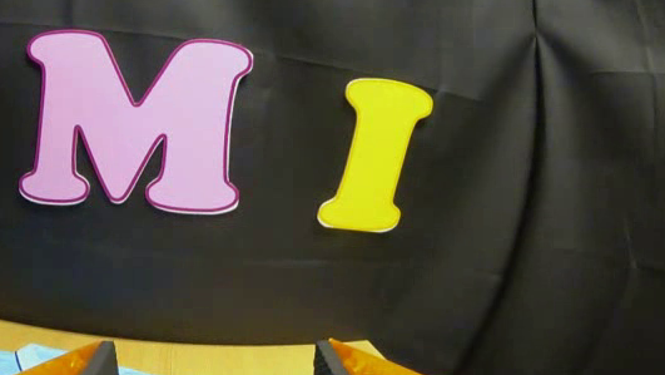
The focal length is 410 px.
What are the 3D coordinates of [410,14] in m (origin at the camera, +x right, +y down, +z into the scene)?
(0.164, -0.352, 0.677)

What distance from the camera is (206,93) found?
0.575 metres

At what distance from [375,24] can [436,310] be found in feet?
2.089

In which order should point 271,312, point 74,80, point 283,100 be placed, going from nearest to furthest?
1. point 74,80
2. point 283,100
3. point 271,312

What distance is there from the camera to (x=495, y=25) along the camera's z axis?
0.742 metres

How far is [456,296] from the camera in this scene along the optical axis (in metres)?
0.799

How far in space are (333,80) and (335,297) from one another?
443 mm

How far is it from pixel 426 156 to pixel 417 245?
192mm

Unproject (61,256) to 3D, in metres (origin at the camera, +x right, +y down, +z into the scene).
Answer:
(-0.440, 0.140, 0.548)

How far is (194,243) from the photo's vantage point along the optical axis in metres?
0.622

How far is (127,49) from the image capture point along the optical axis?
20.30 inches

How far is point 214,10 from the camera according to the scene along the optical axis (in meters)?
0.559

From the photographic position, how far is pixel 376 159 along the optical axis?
2.291 feet

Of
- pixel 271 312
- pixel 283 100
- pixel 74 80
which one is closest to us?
pixel 74 80

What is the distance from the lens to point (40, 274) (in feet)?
1.785

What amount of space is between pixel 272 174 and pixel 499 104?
1.611 feet

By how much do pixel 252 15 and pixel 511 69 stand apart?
0.546 meters

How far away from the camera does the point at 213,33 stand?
56.4 cm

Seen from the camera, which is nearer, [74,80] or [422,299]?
[74,80]

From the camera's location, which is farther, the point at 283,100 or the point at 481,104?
the point at 481,104

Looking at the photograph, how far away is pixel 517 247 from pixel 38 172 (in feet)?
3.023

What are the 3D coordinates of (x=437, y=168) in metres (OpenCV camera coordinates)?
(0.203, -0.037, 0.747)

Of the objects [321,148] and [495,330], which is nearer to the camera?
[321,148]
